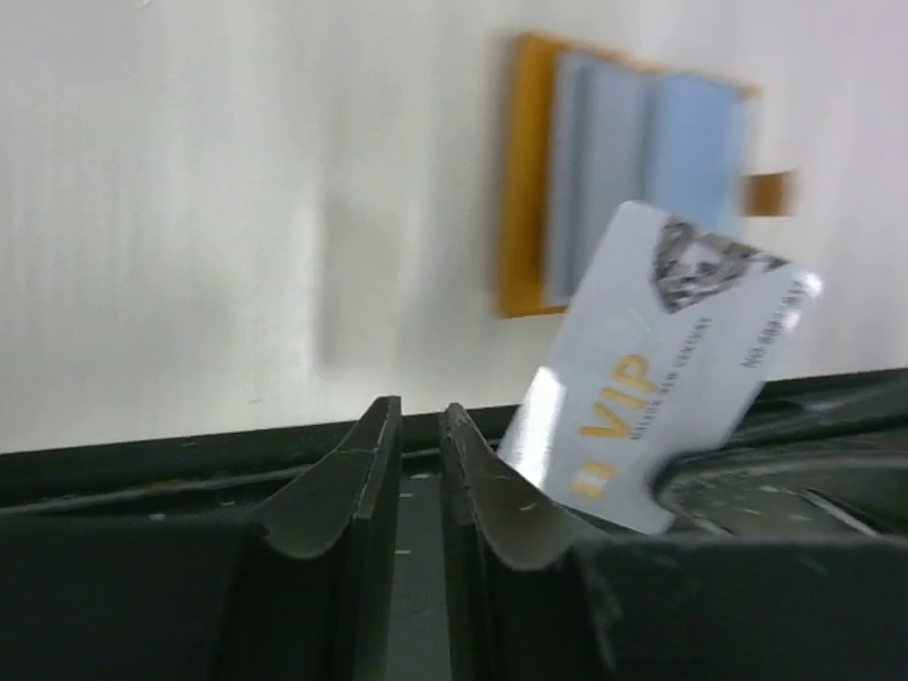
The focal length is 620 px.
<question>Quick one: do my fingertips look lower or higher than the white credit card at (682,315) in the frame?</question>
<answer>In the frame, the fingertips appear lower than the white credit card at (682,315).</answer>
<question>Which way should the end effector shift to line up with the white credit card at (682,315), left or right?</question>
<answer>Right for the white credit card at (682,315).</answer>
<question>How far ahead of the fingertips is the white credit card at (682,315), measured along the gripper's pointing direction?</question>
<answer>I'd say 2.5 centimetres.</answer>
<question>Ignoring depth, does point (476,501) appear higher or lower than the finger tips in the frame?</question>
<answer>In the frame, point (476,501) appears lower than the finger tips.</answer>
